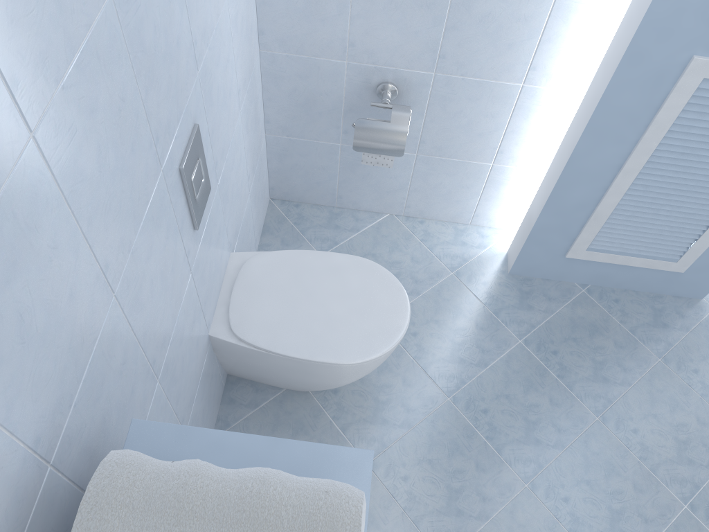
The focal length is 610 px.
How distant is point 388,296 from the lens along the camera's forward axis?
1.67 m

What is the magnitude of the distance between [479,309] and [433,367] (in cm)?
28

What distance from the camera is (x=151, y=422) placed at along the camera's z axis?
900 millimetres

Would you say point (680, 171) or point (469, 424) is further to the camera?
point (469, 424)

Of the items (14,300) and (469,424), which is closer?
(14,300)

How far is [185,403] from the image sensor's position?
1.43m

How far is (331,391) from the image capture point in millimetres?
1914

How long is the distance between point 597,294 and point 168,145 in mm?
1653

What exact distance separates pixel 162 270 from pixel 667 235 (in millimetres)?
1553

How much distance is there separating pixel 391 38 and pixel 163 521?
1.37 metres

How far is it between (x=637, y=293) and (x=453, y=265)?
26.1 inches

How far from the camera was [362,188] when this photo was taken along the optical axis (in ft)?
7.23

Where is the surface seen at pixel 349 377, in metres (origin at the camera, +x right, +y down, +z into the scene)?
(-0.01, 0.30, 1.64)

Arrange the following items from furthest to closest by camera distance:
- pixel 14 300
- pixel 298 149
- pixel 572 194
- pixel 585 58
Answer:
pixel 298 149
pixel 572 194
pixel 585 58
pixel 14 300

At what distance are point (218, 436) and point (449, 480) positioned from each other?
108 centimetres

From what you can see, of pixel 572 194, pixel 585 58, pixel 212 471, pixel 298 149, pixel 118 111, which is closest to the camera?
pixel 212 471

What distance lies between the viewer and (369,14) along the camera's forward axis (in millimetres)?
1618

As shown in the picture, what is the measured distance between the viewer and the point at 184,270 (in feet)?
4.20

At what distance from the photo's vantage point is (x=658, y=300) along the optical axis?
2.18m

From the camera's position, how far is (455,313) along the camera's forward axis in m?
2.10

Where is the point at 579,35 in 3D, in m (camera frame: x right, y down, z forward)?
(0.59, -0.60, 1.60)

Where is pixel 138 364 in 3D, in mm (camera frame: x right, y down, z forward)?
(-376, 170, 1068)

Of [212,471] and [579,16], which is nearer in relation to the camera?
[212,471]
